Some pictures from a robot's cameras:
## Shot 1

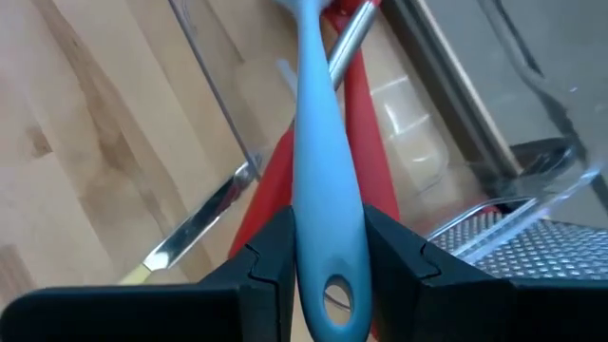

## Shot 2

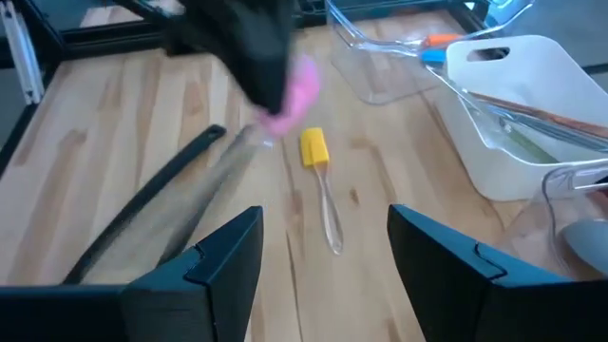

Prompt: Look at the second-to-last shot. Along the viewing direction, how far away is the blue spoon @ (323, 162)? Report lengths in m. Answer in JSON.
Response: {"answer_m": 0.103}

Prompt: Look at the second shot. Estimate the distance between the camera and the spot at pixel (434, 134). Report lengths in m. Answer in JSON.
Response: {"answer_m": 0.408}

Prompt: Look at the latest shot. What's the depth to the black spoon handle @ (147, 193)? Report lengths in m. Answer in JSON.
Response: {"answer_m": 0.351}

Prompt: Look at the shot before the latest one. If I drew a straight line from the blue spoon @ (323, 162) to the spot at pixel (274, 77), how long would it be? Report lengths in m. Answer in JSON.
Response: {"answer_m": 0.156}

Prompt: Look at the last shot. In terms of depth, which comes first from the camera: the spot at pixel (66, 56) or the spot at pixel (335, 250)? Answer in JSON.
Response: {"answer": "spot at pixel (335, 250)"}

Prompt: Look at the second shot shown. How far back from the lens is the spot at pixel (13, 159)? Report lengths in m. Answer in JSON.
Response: {"answer_m": 0.418}

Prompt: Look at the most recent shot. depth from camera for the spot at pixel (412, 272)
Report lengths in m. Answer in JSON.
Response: {"answer_m": 0.090}

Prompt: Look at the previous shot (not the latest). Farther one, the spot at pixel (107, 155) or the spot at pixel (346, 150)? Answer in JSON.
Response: {"answer": "spot at pixel (107, 155)"}

